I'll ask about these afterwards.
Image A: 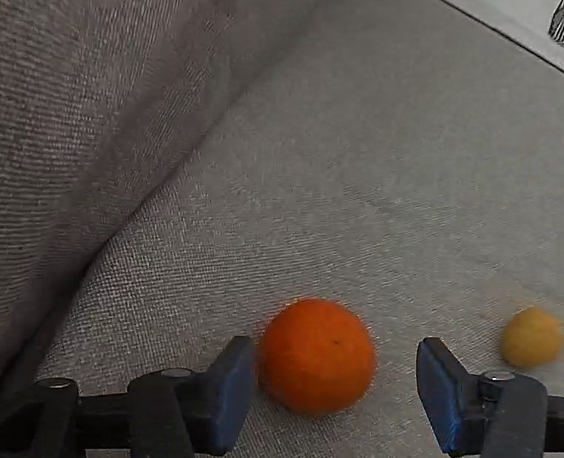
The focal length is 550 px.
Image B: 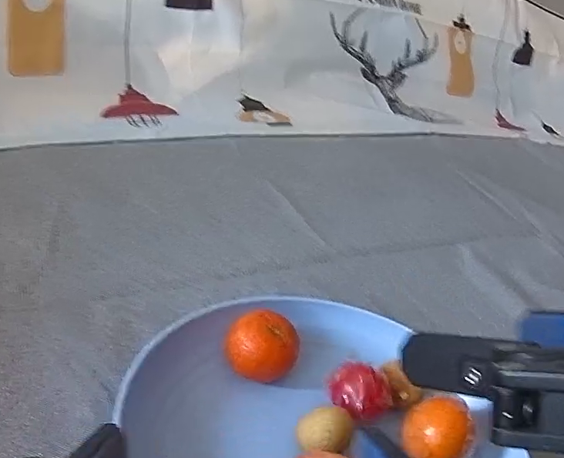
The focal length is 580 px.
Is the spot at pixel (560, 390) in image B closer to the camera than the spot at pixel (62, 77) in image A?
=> No
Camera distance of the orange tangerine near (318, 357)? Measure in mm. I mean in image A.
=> 171
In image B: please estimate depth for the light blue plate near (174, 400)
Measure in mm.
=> 257
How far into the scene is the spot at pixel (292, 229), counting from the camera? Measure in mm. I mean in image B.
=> 443
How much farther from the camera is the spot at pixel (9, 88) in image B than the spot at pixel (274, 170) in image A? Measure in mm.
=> 295
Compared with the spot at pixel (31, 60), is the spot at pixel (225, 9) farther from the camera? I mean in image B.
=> Yes
